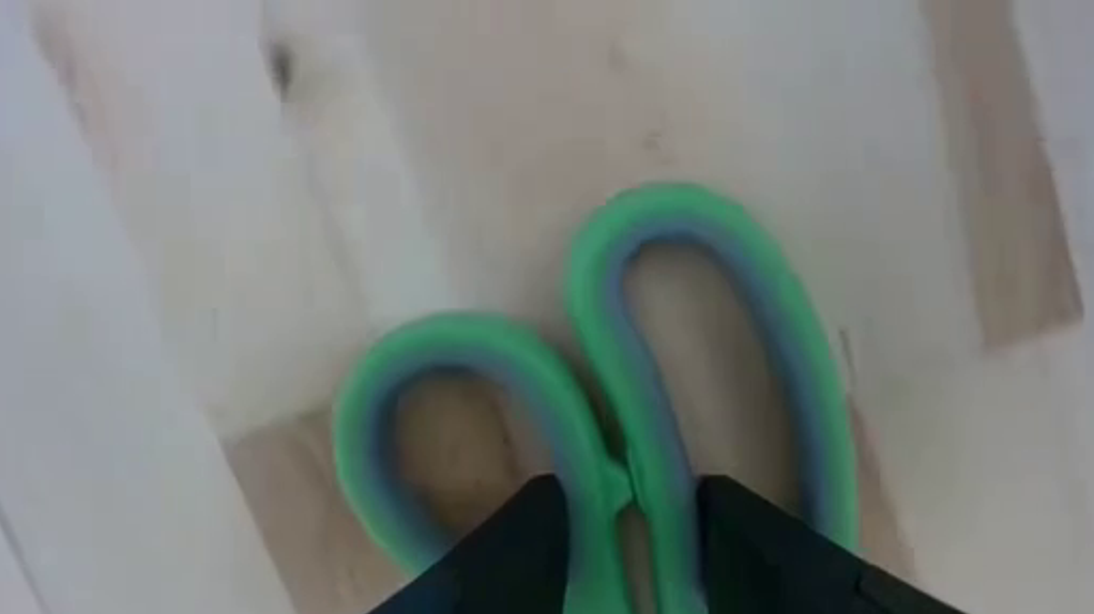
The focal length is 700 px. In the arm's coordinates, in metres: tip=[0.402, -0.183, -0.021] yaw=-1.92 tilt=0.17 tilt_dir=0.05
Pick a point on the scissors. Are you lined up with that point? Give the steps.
Scissors: pixel (478, 343)
Where the gripper would land: (640, 513)
Gap right in the image ~ -0.021 m
Gap up in the image ~ 0.029 m
Image right, in the arm's axes = (cos(yaw), sin(yaw)) = (cos(-1.92), sin(-1.92)) = (-0.342, -0.940)
Image up, in the arm's axes = (-sin(yaw), cos(yaw)) = (0.940, -0.342)
Move = gap right * image right + gap up * image up = -0.021 * (-0.342, -0.940) + 0.029 * (0.940, -0.342) = (0.034, 0.010) m
Target = tip + move = (0.402, -0.183) + (0.034, 0.010) = (0.436, -0.173) m
Length of the move = sqrt(0.034**2 + 0.010**2) = 0.035 m
Lined up (within 0.02 m)? 0.035 >= 0.02, so no
